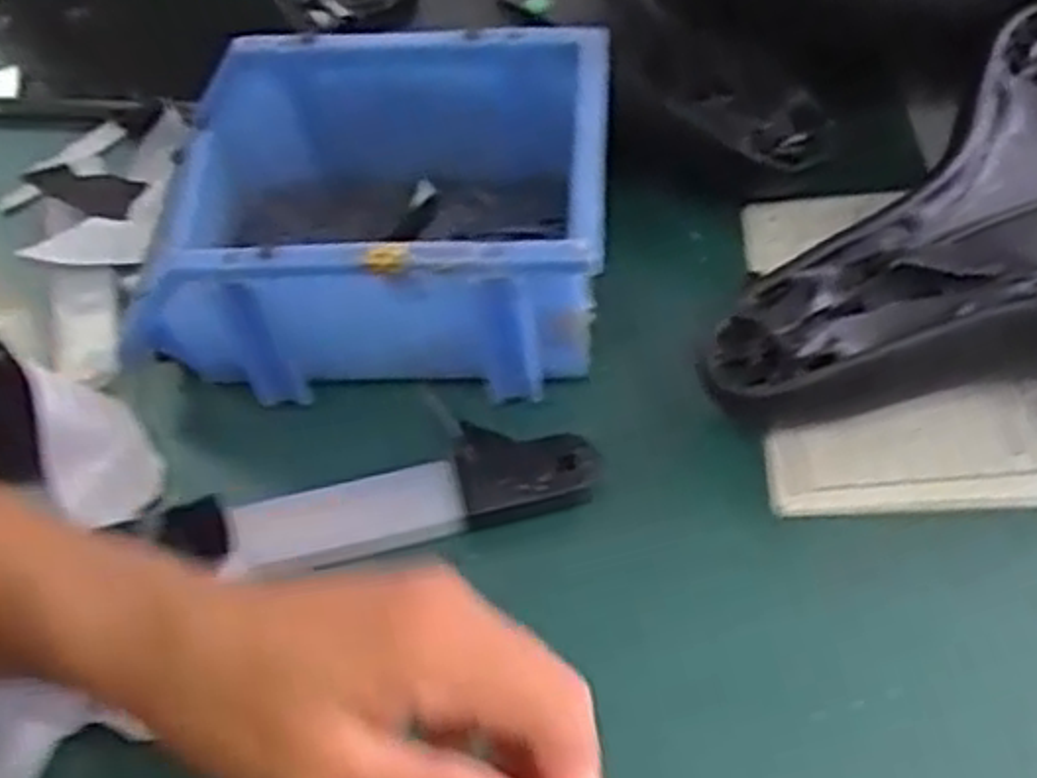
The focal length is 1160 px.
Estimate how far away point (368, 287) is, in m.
0.395
